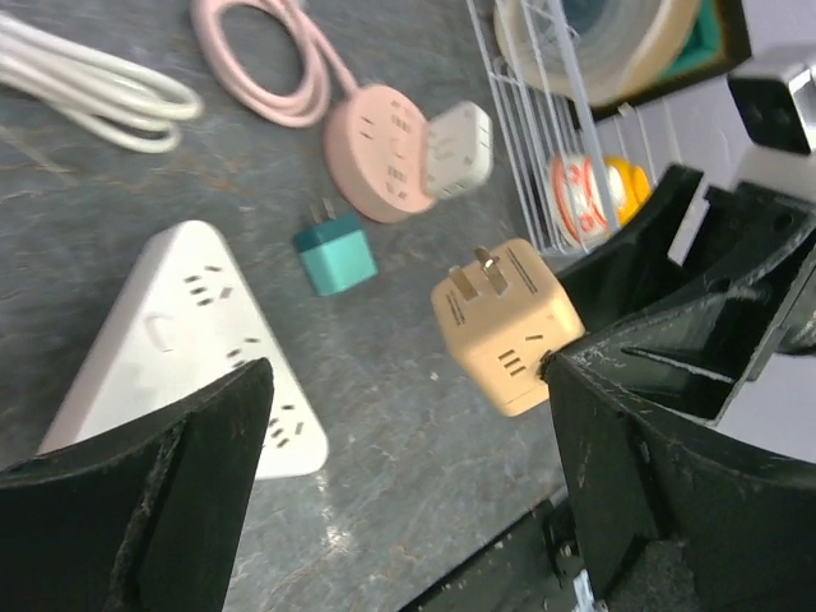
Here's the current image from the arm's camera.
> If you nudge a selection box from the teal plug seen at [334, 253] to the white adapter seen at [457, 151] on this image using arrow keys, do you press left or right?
right
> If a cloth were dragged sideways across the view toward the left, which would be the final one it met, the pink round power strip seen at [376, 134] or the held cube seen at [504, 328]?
the pink round power strip
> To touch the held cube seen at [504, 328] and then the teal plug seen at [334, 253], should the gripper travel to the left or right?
left
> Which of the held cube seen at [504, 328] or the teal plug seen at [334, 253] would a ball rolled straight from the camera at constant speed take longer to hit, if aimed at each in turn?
the teal plug
